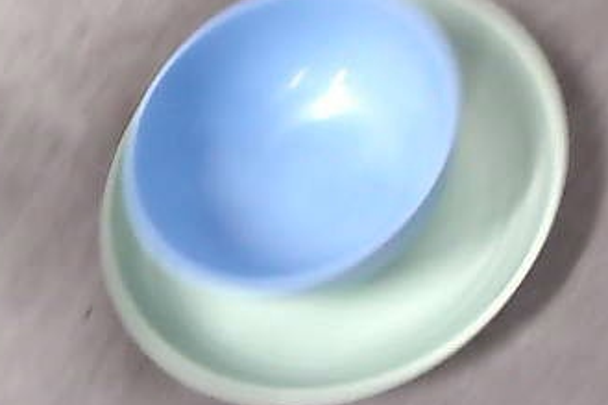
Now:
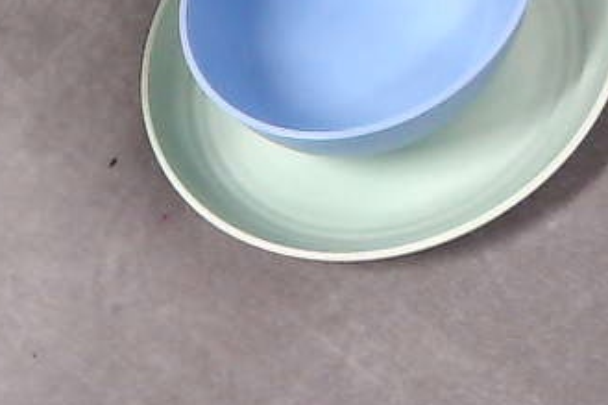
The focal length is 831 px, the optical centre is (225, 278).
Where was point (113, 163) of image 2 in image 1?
[88, 315]
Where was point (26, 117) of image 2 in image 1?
[3, 276]
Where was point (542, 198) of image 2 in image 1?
[510, 313]
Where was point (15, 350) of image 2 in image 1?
out of view
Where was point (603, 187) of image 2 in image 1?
[568, 296]
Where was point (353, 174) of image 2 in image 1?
[322, 305]
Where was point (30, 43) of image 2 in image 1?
[2, 203]
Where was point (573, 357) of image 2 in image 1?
out of view
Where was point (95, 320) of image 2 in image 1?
out of view
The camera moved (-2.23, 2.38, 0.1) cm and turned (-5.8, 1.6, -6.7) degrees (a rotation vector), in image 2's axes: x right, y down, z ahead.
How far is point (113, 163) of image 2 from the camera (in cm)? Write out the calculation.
Match in image 1: (88, 315)
Lens distortion: small
With the camera's turn undone = (88, 315) rotated by (5.8, -1.6, 6.7) degrees = (65, 213)
Shift in y = 213 − 163 = 50 px
Pixels from centre = 213 − 278 = -65 px
Depth = (focal length × move down − pixels from centre × move ahead) ÷ shift = (831 × 2.38 − (-65) × 0.1) ÷ 50 = (1977.78 − (-6.5)) ÷ 50 = 1984.28 ÷ 50 = 39.7 cm
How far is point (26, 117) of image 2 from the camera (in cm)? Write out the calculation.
Match in image 1: (3, 276)
Lens distortion: small
With the camera's turn undone = (3, 276) rotated by (5.8, -1.6, 6.7) degrees = (-17, 164)
Shift in y = 164 − 117 = 47 px
Pixels from centre = 164 − 278 = -114 px
Depth = (focal length × move down − pixels from centre × move ahead) ÷ shift = (831 × 2.38 − (-114) × 0.1) ÷ 47 = (1977.78 − (-11.4)) ÷ 47 = 1989.18 ÷ 47 = 42.3 cm
